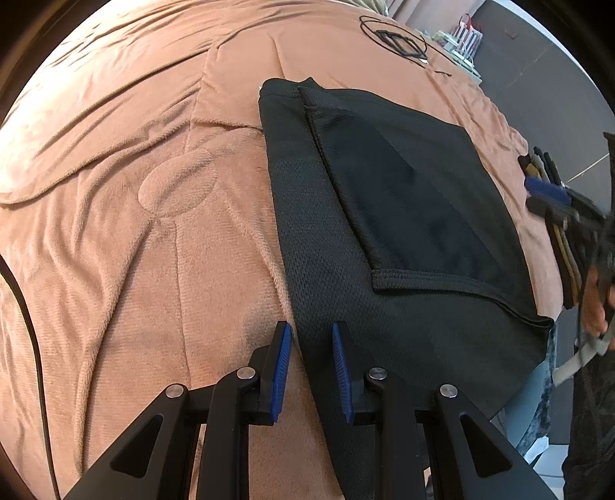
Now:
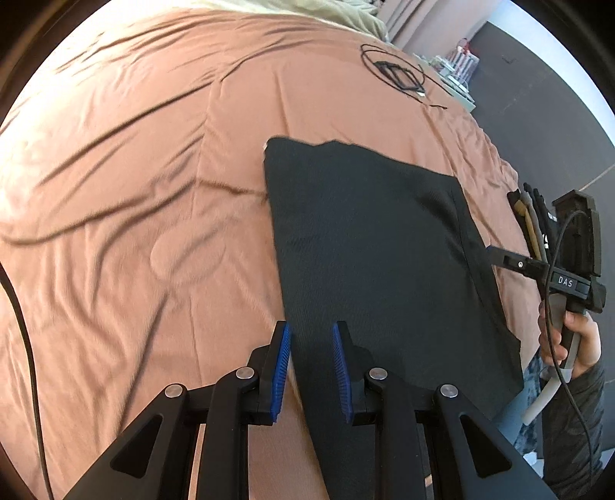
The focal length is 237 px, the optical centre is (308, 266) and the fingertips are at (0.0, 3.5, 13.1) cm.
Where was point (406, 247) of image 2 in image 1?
[416, 185]
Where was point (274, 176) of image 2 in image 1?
[269, 113]
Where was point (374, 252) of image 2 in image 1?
[380, 185]
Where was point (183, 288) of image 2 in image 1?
[170, 217]
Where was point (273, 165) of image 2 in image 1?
[268, 102]
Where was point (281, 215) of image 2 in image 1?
[276, 143]
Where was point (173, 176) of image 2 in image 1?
[168, 121]
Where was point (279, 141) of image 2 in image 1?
[275, 82]
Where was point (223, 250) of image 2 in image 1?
[214, 178]
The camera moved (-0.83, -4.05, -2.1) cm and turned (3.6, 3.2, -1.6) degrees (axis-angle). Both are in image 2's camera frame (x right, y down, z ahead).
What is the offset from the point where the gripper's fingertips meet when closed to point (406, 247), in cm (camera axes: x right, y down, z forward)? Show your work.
Same point in image 1: (416, 185)
Lens distortion: too large to triangulate
Depth by eye: about 19.5 cm
Right of the camera: about 8.6 cm
Down from the camera: about -1.6 cm
From the fingertips = (right, down, depth) - fingertips = (8.6, -1.6, 19.5) - (0.0, 3.5, 13.1) = (8.6, -5.1, 6.4) cm
Between the fingers? no
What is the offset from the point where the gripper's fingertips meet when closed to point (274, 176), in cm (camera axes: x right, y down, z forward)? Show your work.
Same point in image 1: (269, 113)
Lens distortion: too large to triangulate
Depth by eye: about 18.5 cm
Right of the camera: about -2.8 cm
Down from the camera: about -7.4 cm
From the fingertips = (right, down, depth) - fingertips = (-2.8, -7.4, 18.5) - (0.0, 3.5, 13.1) = (-2.8, -10.9, 5.4) cm
Between the fingers? no
